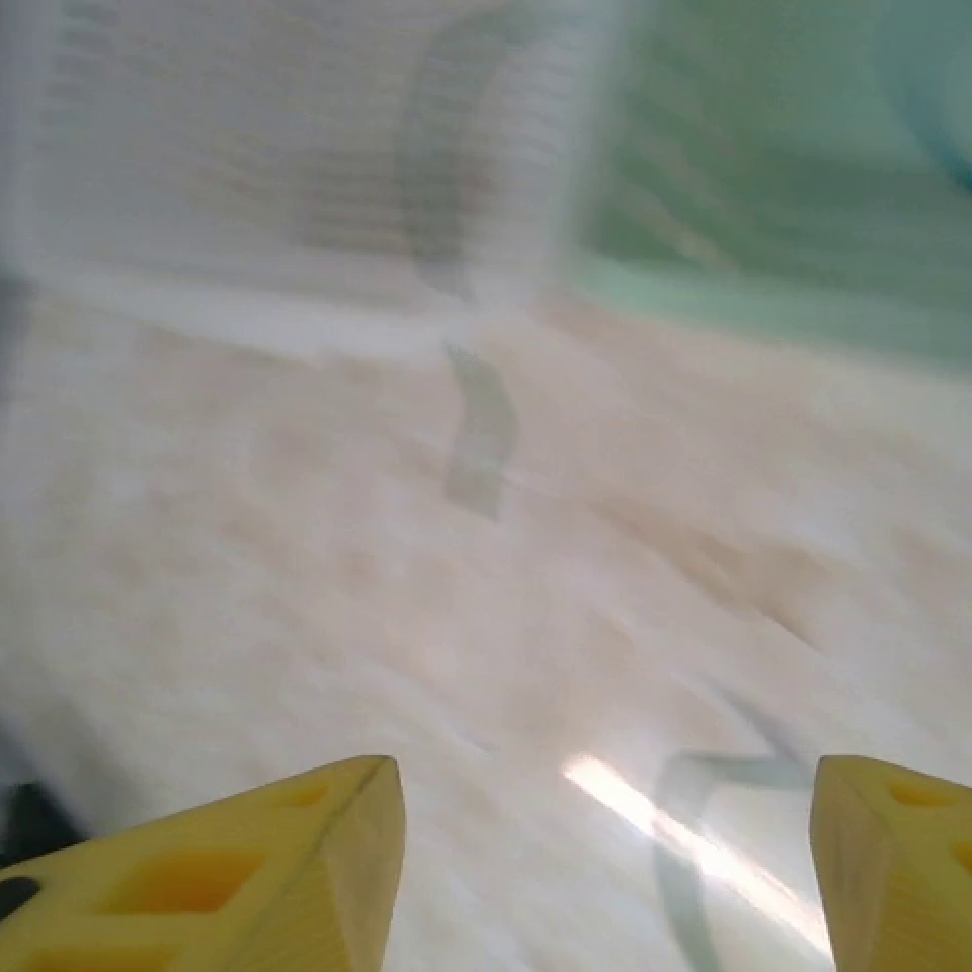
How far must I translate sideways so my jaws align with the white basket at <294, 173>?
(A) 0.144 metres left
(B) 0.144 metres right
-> (A)
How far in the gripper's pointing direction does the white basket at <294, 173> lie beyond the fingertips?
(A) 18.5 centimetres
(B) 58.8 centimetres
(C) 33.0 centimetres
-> (C)
